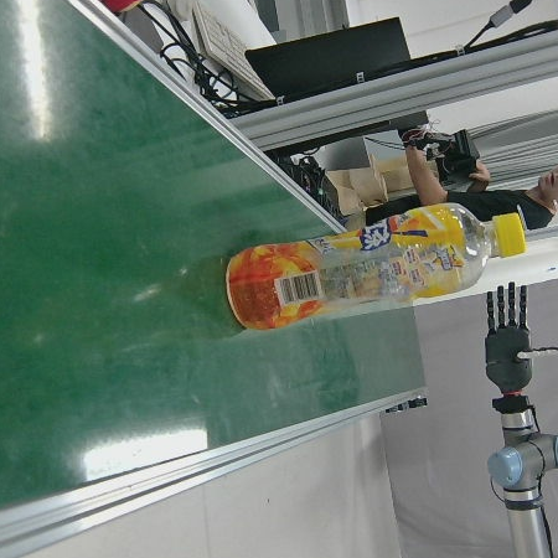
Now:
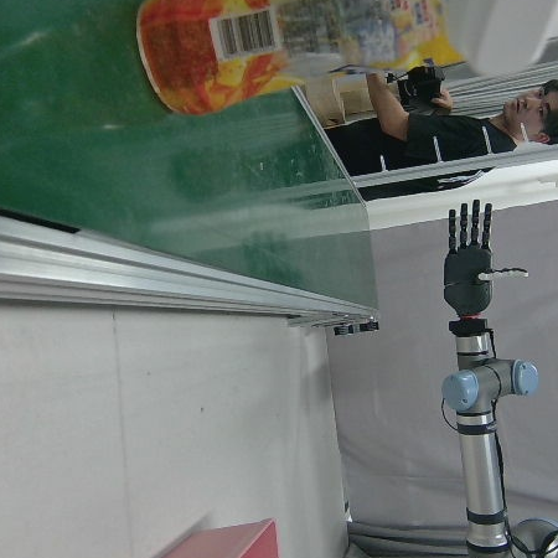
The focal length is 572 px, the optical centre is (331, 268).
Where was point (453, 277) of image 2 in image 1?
[494, 355]
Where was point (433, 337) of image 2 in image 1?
[481, 406]
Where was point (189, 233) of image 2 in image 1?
[263, 412]
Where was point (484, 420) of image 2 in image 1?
[529, 496]
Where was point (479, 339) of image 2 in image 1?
[522, 415]
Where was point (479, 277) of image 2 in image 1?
[518, 355]
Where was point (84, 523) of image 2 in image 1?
out of view
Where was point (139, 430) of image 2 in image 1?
[219, 527]
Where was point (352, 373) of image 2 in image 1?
[405, 444]
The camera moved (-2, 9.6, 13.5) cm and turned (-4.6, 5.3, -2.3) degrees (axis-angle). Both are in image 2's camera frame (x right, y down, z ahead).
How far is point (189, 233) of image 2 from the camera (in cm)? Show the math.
Same point in image 1: (263, 412)
Lens distortion: small
Without the rotation = (263, 412) rotated by (4.6, -5.3, 2.3) degrees = (205, 362)
Shift in y = 362 - 233 = 129 px
Pixels from centre = 362 - 268 = 94 px
Depth = (focal length · move down - pixels from centre · move ahead) / shift = (572 · 9.6 - 94 · 13.5) / 129 = (5491.2 - 1269) / 129 = 4222.2 / 129 = 32.7 cm
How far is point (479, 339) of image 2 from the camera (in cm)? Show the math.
Same point in image 1: (522, 415)
Lens distortion: small
Without the rotation = (522, 415) rotated by (4.6, -5.3, 2.3) degrees = (457, 370)
Shift in y = 370 - 339 = 31 px
Pixels from centre = 370 - 268 = 102 px
Depth = (focal length · move down - pixels from centre · move ahead) / shift = (572 · 9.6 - 102 · 13.5) / 31 = (5491.2 - 1377) / 31 = 4114.2 / 31 = 132.7 cm
